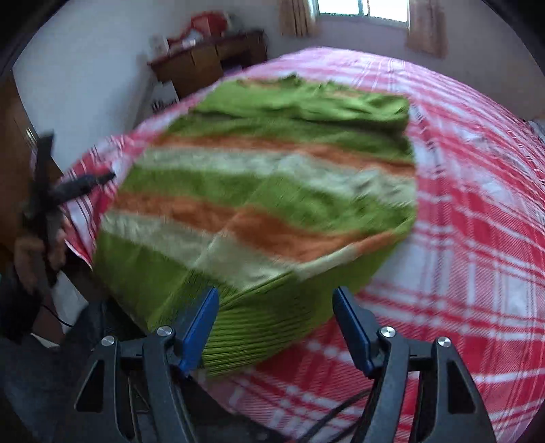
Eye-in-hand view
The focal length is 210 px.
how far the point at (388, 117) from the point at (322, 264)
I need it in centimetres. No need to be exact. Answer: 23 cm
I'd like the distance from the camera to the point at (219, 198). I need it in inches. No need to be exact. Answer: 8 in
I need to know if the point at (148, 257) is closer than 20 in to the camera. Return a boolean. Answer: true
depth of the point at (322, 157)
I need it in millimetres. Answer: 216 mm
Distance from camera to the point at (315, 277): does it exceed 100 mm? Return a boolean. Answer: true
